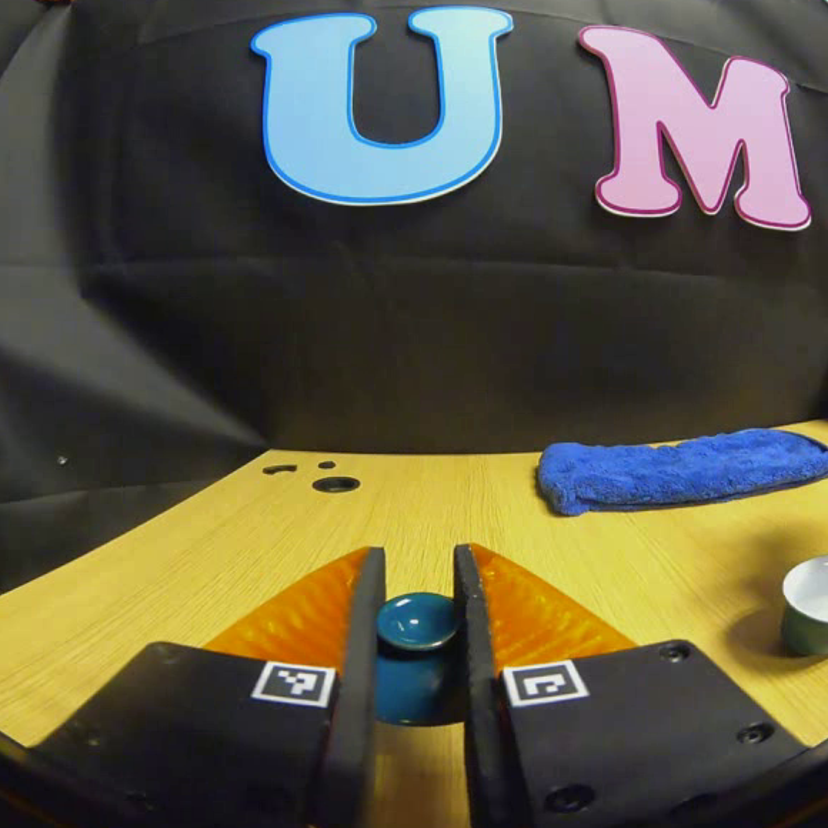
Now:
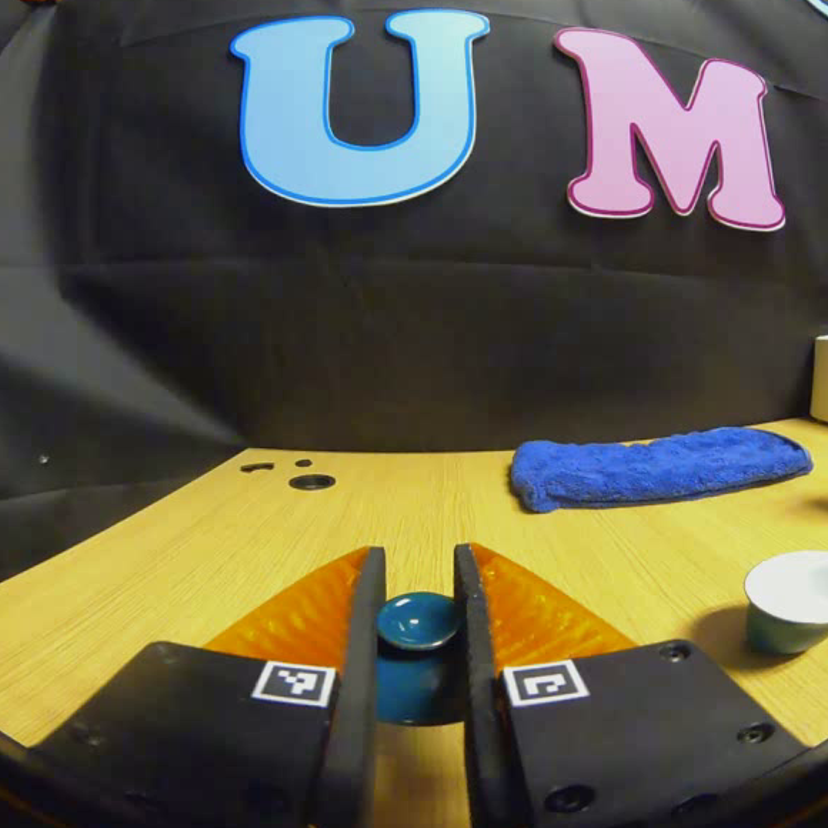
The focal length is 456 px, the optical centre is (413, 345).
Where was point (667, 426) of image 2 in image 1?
[693, 427]
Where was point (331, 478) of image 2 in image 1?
[356, 481]
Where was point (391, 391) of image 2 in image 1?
[418, 392]
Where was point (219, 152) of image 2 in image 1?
[241, 150]
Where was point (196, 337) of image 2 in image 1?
[219, 337]
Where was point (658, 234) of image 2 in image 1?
[686, 234]
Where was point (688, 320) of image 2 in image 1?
[715, 320]
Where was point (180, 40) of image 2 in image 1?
[199, 38]
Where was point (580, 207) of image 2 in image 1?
[608, 206]
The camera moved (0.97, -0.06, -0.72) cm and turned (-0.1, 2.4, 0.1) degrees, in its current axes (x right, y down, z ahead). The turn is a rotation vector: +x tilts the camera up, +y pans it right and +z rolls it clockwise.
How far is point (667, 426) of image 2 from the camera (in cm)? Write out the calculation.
Same point in image 1: (693, 427)
Lens distortion: too large to triangulate
Estimated depth ≈ 58.8 cm
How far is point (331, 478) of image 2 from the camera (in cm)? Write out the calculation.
Same point in image 1: (356, 481)
Lens distortion: too large to triangulate
Estimated depth ≈ 51.3 cm
